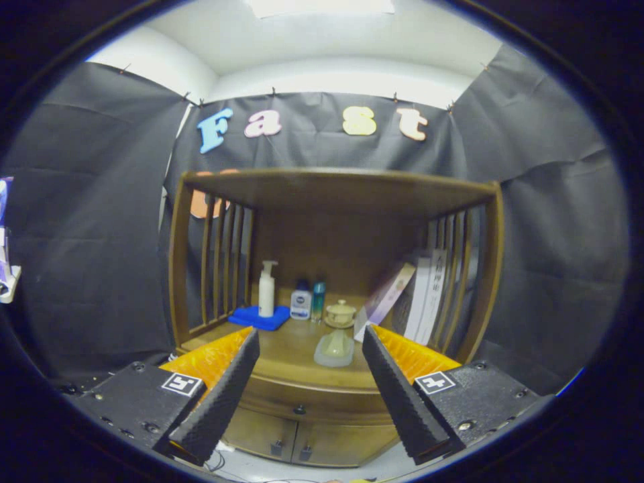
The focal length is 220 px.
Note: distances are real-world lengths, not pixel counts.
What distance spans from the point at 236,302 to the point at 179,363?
549 millimetres

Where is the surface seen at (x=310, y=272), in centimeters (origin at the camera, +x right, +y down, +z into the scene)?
(-3.3, 10.5, 64.5)

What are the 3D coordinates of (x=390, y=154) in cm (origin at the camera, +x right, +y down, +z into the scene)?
(38.5, -55.1, 106.4)

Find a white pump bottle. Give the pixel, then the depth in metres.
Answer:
(267,288), 0.577 metres

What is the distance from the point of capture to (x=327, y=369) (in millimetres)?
343

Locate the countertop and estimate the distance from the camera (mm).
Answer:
(292,352), 401 mm

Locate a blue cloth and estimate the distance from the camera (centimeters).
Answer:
(253,318), 51.6 centimeters

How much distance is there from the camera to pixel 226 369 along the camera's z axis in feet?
0.26

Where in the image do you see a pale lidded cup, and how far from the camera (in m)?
[340,313], 0.543 m

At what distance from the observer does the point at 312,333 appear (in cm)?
51.5

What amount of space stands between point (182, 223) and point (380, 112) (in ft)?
4.41

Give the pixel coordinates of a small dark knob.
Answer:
(298, 410)

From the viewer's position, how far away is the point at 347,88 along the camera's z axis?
3.788 feet

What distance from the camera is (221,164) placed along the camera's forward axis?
1052 millimetres

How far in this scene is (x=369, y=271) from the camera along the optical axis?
61.8 cm

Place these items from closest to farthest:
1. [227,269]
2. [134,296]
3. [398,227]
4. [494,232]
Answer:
[494,232] < [227,269] < [398,227] < [134,296]

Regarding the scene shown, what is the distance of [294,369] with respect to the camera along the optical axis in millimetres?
334

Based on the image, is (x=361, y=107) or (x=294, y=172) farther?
(x=361, y=107)

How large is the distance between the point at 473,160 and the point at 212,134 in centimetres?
159.3

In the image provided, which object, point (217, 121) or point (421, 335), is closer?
point (421, 335)

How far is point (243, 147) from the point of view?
106.6 cm

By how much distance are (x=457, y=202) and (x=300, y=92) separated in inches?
54.52

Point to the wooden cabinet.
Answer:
(339,194)
